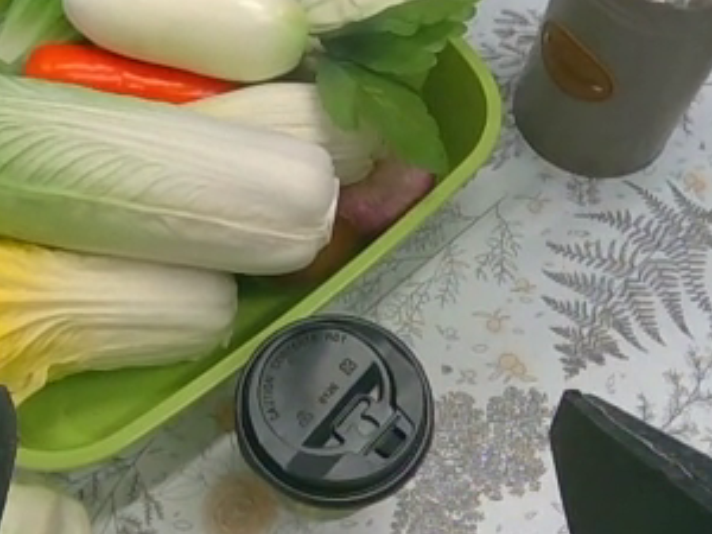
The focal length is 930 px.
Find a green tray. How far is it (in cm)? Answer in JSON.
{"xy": [81, 421], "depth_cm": 51.4}
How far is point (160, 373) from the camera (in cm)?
52.0
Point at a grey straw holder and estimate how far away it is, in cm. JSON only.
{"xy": [620, 65], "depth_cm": 50.8}
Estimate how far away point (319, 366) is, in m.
0.42
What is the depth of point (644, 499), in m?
0.11
